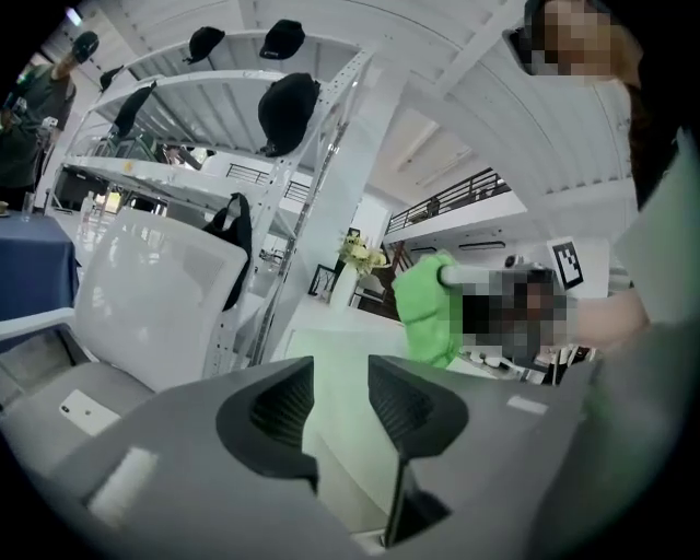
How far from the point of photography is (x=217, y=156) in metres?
4.092

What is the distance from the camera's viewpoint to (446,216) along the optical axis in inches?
135.32

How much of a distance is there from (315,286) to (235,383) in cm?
71.5

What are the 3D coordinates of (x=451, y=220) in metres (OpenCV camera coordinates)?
(2.405, -1.292, 3.288)

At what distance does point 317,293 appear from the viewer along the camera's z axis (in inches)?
29.85

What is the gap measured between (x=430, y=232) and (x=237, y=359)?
4.528 metres

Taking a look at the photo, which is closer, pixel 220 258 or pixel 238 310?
pixel 220 258

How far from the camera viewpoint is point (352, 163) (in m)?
0.800

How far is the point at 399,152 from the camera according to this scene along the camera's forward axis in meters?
3.855

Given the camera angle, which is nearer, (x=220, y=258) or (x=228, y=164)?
(x=220, y=258)

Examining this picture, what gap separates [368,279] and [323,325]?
8.087ft

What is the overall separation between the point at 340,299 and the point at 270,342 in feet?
1.689

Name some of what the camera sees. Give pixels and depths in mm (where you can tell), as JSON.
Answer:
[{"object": "sheet", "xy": [334, 366]}, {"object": "white rack", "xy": [219, 97]}, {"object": "cloth", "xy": [428, 306], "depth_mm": 176}]

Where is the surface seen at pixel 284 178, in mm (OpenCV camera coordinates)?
(-141, -228, 337)

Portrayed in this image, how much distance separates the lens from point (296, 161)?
34.5 centimetres

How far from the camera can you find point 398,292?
194 mm

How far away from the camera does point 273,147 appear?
0.309 m

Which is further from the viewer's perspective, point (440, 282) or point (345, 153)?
point (345, 153)
